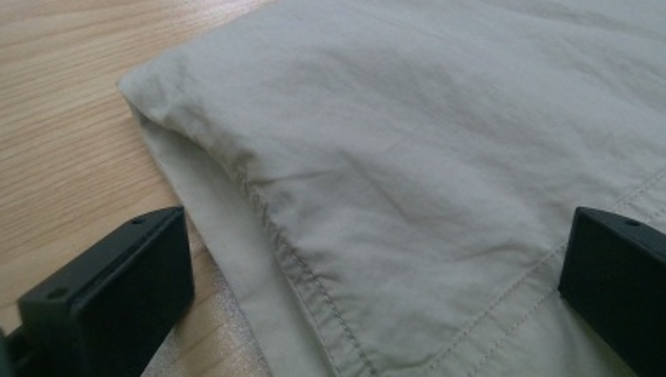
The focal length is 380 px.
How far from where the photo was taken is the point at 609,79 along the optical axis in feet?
0.376

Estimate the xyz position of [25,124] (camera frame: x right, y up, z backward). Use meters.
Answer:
(-0.098, 0.020, -0.122)

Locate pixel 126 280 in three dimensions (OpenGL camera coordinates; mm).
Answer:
(-34, -15, -63)

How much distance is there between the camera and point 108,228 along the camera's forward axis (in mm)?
105

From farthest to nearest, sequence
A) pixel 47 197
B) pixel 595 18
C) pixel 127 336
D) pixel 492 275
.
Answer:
pixel 595 18 > pixel 47 197 > pixel 492 275 > pixel 127 336

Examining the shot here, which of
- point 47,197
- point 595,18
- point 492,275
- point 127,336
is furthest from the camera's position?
point 595,18

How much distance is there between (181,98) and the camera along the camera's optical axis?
0.320ft

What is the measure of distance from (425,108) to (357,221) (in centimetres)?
3.8

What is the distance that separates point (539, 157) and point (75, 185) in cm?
13.0

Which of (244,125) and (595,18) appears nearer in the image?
(244,125)

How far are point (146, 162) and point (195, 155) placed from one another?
0.064 ft

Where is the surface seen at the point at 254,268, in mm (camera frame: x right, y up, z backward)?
(-18, -19, -88)

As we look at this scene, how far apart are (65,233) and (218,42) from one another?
0.068 m

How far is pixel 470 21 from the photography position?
12.8cm

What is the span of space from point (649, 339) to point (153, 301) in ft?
0.293

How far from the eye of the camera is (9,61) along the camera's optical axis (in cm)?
13.5

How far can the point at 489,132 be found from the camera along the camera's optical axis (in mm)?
101

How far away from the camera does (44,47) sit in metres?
0.138

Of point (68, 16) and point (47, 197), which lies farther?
point (68, 16)

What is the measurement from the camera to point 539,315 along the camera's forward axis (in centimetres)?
8.0

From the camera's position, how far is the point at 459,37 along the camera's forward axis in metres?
0.121

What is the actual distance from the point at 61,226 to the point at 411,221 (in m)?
0.095
